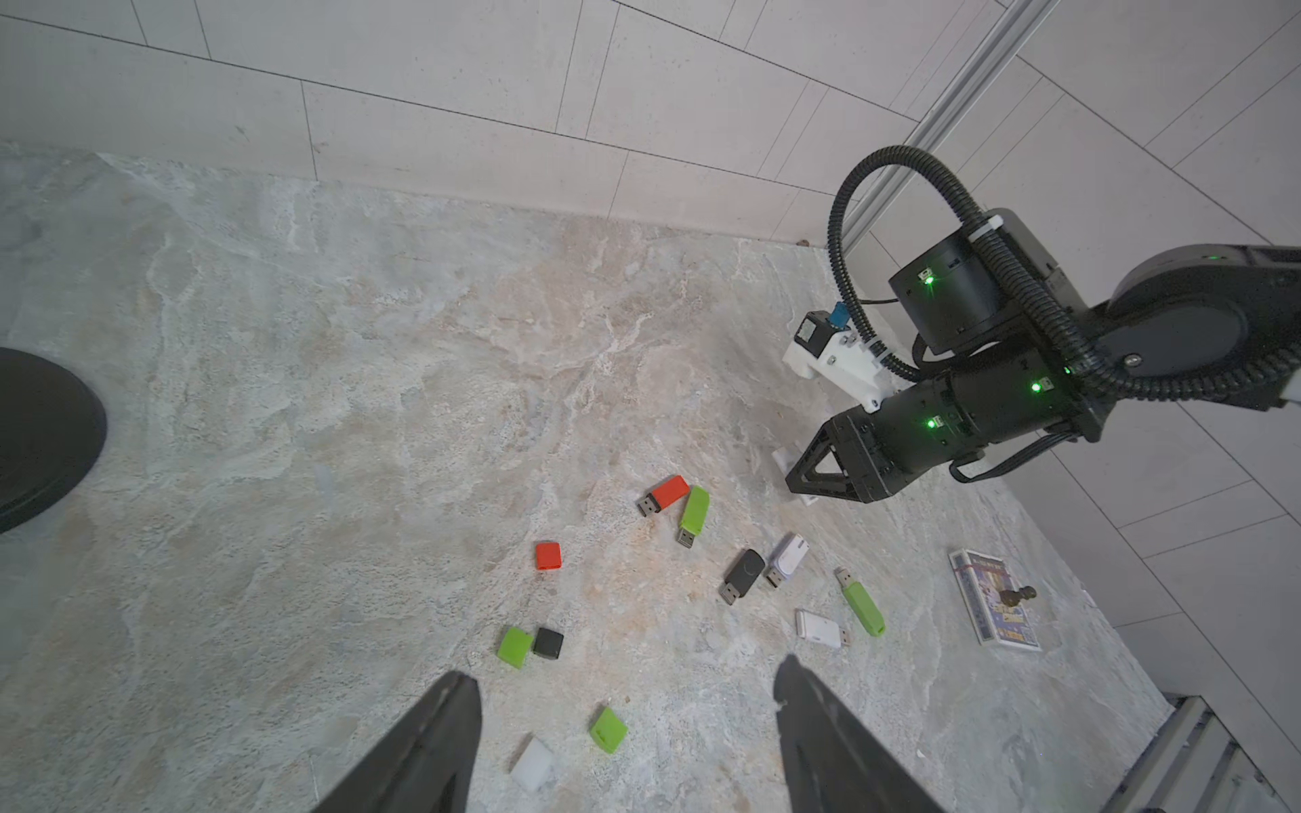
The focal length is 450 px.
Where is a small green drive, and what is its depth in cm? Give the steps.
Position in the image: (698, 503)
Endpoints: (684, 546), (703, 488)
Span in the image = √((703 - 684)² + (546 - 488)²) = 61 px
Physical span ≈ 5.0 cm
Distance from the camera = focal length · physical span / span in the image = 450 · 5.0 / 61 = 36.9 cm
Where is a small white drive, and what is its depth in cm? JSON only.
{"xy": [815, 628], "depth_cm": 36.6}
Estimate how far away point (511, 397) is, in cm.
37.6
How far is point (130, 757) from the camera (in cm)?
20.1
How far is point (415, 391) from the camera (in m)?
0.35
